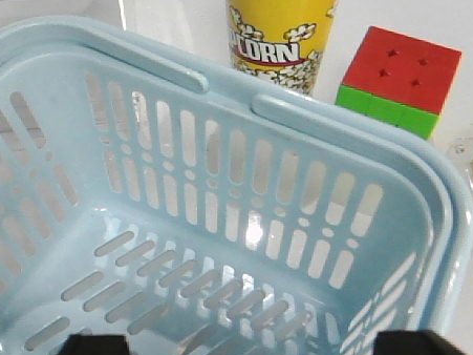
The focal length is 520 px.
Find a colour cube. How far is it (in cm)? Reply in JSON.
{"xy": [398, 78], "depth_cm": 45.6}
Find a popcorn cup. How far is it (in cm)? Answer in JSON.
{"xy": [279, 28], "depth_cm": 43.9}
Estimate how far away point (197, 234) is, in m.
0.457
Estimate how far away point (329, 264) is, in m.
0.398
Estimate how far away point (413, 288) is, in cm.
25.7
